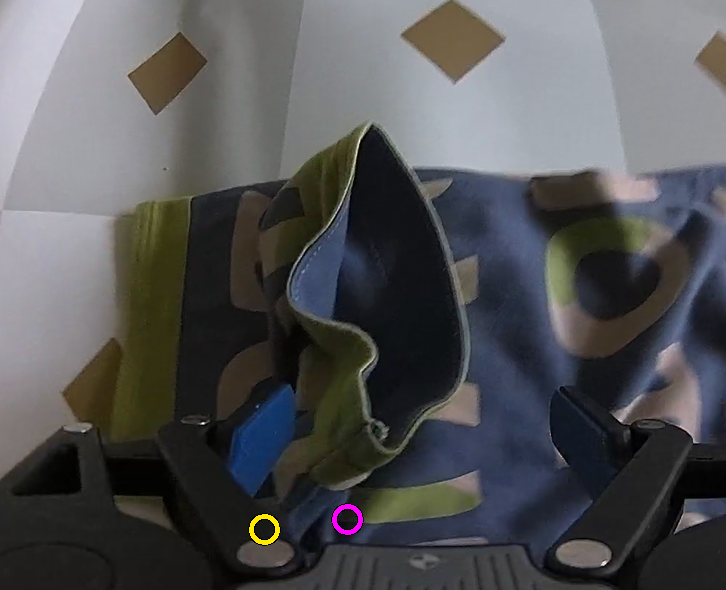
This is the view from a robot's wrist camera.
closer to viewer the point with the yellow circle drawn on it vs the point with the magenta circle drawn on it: The point with the yellow circle drawn on it
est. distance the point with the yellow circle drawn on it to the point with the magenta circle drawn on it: 13.5 centimeters
